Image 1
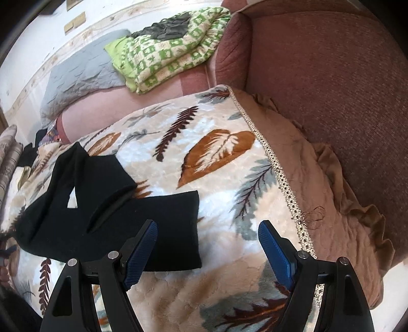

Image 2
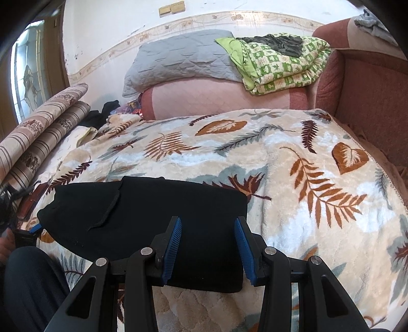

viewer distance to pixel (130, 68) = 606mm
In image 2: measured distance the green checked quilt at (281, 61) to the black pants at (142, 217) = 643mm
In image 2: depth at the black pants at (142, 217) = 172mm
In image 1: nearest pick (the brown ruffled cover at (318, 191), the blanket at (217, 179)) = the brown ruffled cover
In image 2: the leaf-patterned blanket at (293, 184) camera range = 194mm
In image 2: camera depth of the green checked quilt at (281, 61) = 406mm
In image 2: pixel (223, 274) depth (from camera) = 127mm
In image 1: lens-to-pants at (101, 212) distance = 190mm
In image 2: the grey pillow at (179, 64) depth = 542mm
